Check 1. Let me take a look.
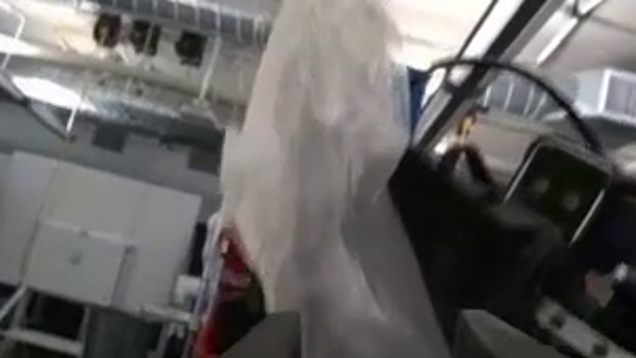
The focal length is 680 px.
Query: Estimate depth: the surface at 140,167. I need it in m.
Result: approx. 5.26 meters
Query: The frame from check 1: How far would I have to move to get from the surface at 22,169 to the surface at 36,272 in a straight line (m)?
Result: approx. 0.78 meters
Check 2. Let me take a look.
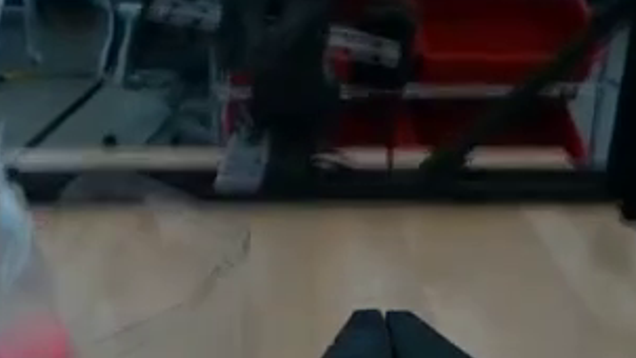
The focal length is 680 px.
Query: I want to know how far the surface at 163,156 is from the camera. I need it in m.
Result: approx. 0.84 meters
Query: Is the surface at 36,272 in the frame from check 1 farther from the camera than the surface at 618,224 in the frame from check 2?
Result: yes
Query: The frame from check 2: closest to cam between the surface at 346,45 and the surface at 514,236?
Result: the surface at 346,45
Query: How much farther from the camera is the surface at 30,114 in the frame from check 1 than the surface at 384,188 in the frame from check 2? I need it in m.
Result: 4.45 meters
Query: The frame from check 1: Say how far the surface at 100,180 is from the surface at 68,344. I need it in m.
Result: approx. 1.20 meters
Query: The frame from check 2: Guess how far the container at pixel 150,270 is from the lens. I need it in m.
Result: approx. 0.59 meters
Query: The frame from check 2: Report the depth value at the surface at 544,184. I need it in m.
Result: approx. 0.75 meters
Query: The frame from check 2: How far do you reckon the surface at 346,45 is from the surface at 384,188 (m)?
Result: approx. 0.29 meters
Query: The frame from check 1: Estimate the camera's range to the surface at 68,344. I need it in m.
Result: approx. 4.75 meters
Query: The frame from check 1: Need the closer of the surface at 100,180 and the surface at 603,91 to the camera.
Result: the surface at 603,91
